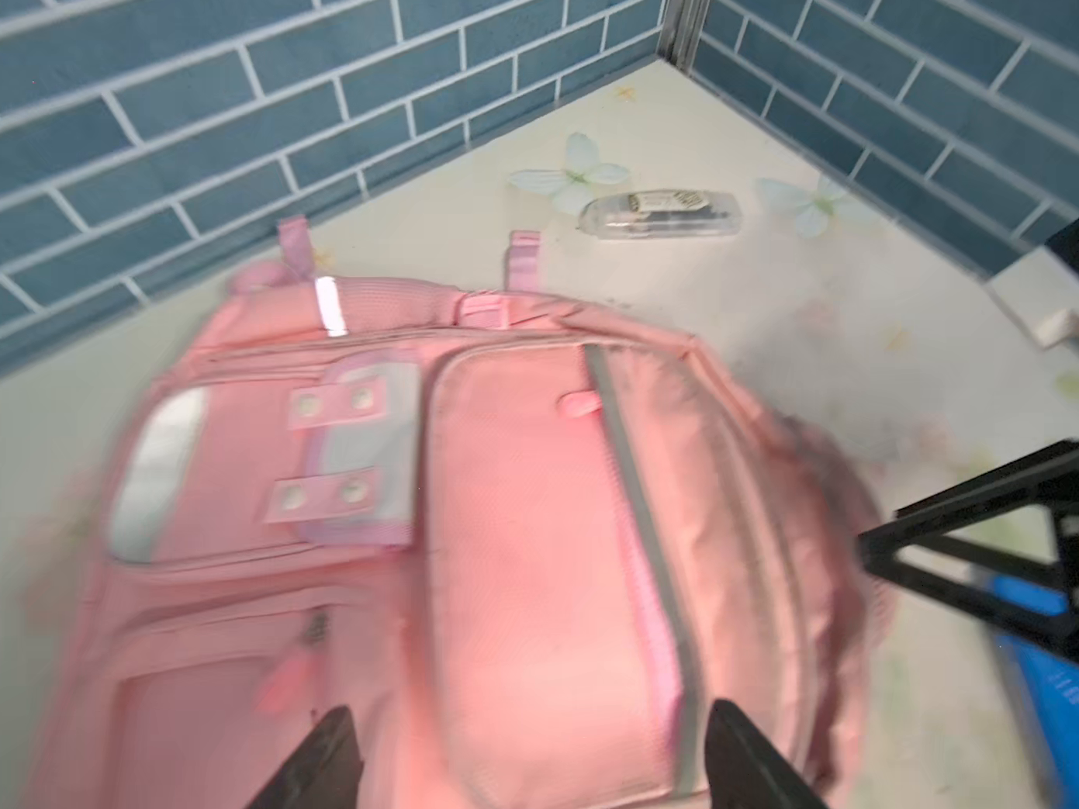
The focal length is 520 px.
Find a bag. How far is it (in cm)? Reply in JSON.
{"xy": [467, 515], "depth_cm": 26.5}
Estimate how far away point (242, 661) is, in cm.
25.5
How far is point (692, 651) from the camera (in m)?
0.239
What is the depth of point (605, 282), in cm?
45.6
